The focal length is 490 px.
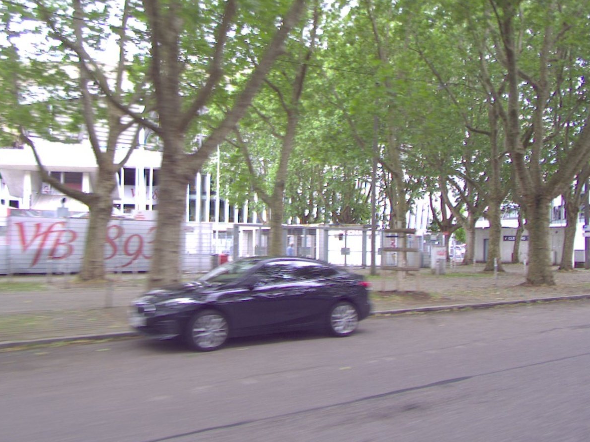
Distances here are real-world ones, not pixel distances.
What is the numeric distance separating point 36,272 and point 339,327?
15589 mm

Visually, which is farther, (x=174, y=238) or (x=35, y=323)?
(x=174, y=238)

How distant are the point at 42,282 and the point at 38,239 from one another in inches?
278

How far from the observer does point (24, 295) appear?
12.2 meters

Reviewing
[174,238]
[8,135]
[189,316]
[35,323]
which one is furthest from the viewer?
[8,135]

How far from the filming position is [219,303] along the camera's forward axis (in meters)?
7.61

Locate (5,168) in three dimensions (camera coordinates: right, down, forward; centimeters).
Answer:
(-3652, -641, 5841)

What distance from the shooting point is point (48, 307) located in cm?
1040

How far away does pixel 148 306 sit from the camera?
742cm

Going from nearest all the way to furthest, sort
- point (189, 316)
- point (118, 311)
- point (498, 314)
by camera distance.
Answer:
point (189, 316)
point (118, 311)
point (498, 314)

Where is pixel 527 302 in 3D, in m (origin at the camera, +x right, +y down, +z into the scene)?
(6.62, 2.27, 14.92)

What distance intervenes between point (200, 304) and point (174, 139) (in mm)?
4679

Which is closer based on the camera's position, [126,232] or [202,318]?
[202,318]

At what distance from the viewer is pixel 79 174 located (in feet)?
211

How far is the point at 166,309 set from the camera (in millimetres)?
7169

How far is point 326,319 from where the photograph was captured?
28.4 feet

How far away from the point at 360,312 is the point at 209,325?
2999mm

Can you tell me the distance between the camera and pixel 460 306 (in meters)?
13.6

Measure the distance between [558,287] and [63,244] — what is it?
2025cm

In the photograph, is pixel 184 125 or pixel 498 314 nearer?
pixel 184 125

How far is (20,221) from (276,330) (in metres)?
16.5

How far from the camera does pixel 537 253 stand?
20442 millimetres

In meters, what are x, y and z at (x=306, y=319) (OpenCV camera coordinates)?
(0.17, 1.64, 8.49)
